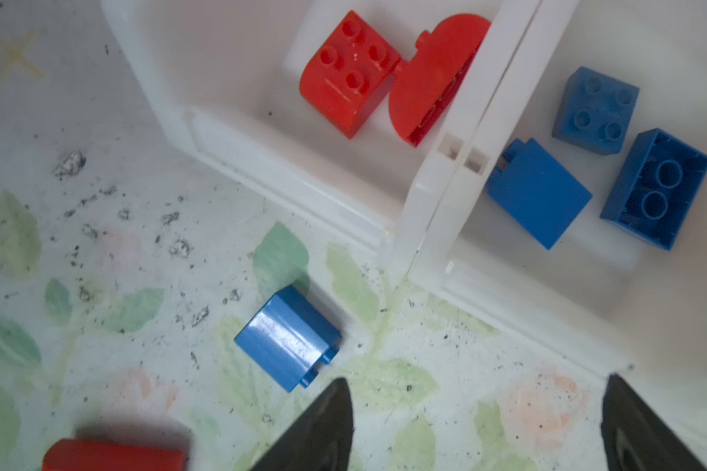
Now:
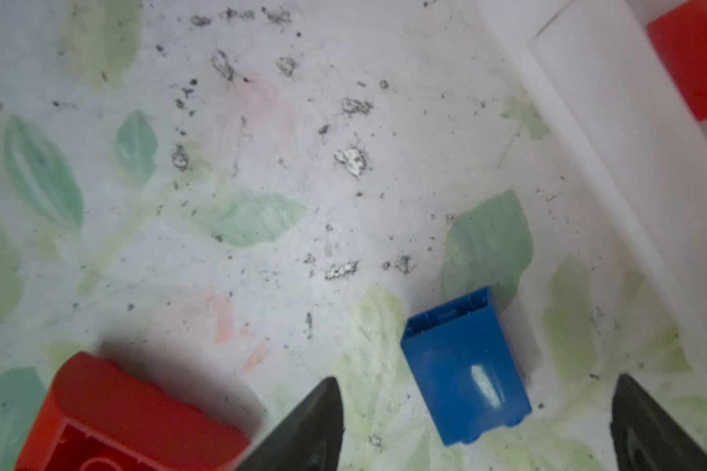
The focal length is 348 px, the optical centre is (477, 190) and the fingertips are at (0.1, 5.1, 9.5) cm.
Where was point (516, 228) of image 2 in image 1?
[291, 242]
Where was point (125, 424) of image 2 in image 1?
[93, 466]
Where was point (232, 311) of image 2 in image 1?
[146, 373]
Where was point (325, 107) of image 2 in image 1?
[153, 227]
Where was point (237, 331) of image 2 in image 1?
[153, 385]
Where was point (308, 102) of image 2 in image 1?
[143, 228]
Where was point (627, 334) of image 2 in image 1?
[389, 274]
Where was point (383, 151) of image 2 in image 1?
[195, 235]
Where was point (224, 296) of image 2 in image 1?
[138, 366]
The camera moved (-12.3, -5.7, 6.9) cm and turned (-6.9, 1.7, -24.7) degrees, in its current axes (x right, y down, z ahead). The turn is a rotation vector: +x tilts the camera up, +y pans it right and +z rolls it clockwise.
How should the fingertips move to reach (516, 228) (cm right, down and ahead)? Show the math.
Match in image 1: (291, 242)
Lens distortion: small
With the camera's turn undone = (291, 242) rotated by (6.9, -1.7, 24.7) degrees = (281, 115)
Shift in x = 281 − 516 = -235 px
Pixels from centre = 281 − 477 = -196 px
Depth = (focal length × move right − pixels from centre × move ahead) ÷ shift = (348 × (-12.3) − (-196) × 6.9) ÷ (-235) = (-4280.4 − (-1352.4)) ÷ (-235) = -2928 ÷ (-235) = 12.5 cm
Right of the camera = (x − centre x) × depth ÷ focal length = (516 − 477) × 12.5 ÷ 348 = 1.4 cm
Down from the camera = (y − centre y) × depth ÷ focal length = (228 − 190) × 12.5 ÷ 348 = 1.4 cm
From the fingertips = (right, down, depth) − fingertips = (1.4, 1.4, 12.5) − (0.1, 5.1, 9.5) = (1.3, -3.7, 3.0) cm
Between the fingers? no
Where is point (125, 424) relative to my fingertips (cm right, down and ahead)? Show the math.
Match in image 1: (93, 466)
Lens distortion: small
With the camera's turn undone = (93, 466) rotated by (6.9, -1.7, 24.7) degrees = (21, 236)
Shift in y = 236 − 424 = -188 px
Pixels from centre = 236 − 190 = 46 px
Depth = (focal length × move down − pixels from centre × move ahead) ÷ shift = (348 × (-5.7) − 46 × 6.9) ÷ (-188) = (-1983.6 − 317.4) ÷ (-188) = -2301 ÷ (-188) = 12.2 cm
Right of the camera ≈ -12.4 cm
Down from the camera ≈ 7.7 cm
From the fingertips = (right, down, depth) − fingertips = (-12.4, 7.7, 12.2) − (0.1, 5.1, 9.5) = (-12.5, 2.6, 2.7) cm
Between the fingers? no
